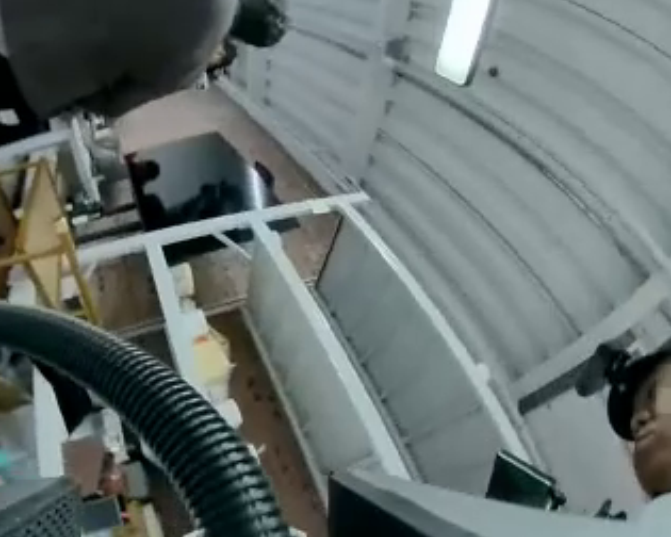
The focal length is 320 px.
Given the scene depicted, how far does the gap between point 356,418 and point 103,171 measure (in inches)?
96.19

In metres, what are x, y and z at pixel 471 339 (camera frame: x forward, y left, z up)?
(2.221, -0.927, -0.448)

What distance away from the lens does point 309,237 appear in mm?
2382

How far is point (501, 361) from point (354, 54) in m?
2.60

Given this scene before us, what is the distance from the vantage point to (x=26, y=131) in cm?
140.7

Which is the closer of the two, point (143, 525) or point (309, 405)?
point (143, 525)

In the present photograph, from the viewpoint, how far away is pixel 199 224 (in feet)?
3.96

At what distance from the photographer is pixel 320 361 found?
3.510ft

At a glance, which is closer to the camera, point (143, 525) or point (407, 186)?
point (143, 525)

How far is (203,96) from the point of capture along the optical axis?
385.7 centimetres

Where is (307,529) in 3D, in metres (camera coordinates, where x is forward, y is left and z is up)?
(1.135, 0.038, -1.094)

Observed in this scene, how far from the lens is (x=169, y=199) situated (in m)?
1.62

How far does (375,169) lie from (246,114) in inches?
72.97

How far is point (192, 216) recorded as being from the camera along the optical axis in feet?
5.09

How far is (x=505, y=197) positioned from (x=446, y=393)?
1314 millimetres

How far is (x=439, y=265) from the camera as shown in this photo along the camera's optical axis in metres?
2.53

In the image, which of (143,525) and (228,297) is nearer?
(143,525)

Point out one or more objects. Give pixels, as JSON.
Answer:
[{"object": "hose", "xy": [167, 414]}]
